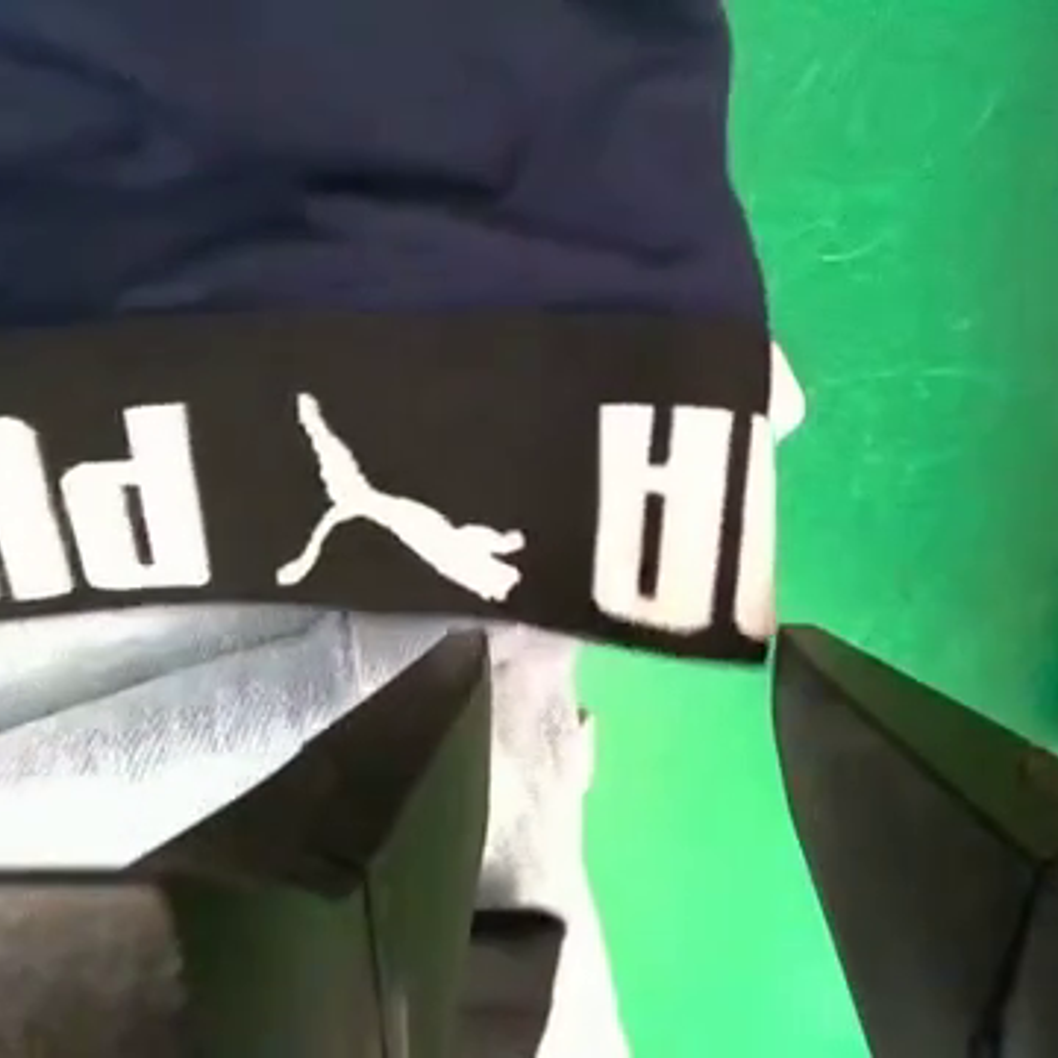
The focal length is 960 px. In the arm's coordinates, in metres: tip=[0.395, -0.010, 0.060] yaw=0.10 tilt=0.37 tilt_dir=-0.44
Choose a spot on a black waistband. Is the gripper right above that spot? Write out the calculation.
Black waistband: pixel (471, 524)
Spot straight below the gripper: (467, 438)
Offset right in the picture ≈ -0.005 m
Offset up in the picture ≈ -0.003 m
Picture right, in the arm's axes = (cos(yaw), sin(yaw)) = (cos(0.10), sin(0.10)) = (0.995, 0.100)
Picture up, in the arm's axes = (-sin(yaw), cos(yaw)) = (-0.100, 0.995)
Move = offset right · picture right + offset up · picture up = -0.005 · (0.995, 0.100) + (-0.003) · (-0.100, 0.995) = (-0.005, -0.003) m
New position = tip + move = (0.395, -0.010) + (-0.005, -0.003) = (0.390, -0.013) m
Distance to move = √((-0.005)² + (-0.003)²) = 0.006 m
Lined up (within 0.02 m)? 0.006 < 0.02, so yes
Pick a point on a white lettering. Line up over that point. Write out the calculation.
White lettering: pixel (151, 471)
Spot straight below the gripper: (467, 438)
Offset right in the picture ≈ -0.049 m
Offset up in the picture ≈ 0.008 m (measured in the arm's xy plane; from this camera angle, the point appears below the landing spot)
Picture right, in the arm's axes = (cos(yaw), sin(yaw)) = (cos(0.10), sin(0.10)) = (0.995, 0.100)
Picture up, in the arm's axes = (-sin(yaw), cos(yaw)) = (-0.100, 0.995)
Move = offset right · picture right + offset up · picture up = -0.049 · (0.995, 0.100) + 0.008 · (-0.100, 0.995) = (-0.050, 0.003) m
New position = tip + move = (0.395, -0.010) + (-0.050, 0.003) = (0.345, -0.007) m
Distance to move = √((-0.050)² + 0.003²) = 0.050 m
Already lined up (within 0.02 m)? 0.050 ≥ 0.02, so no
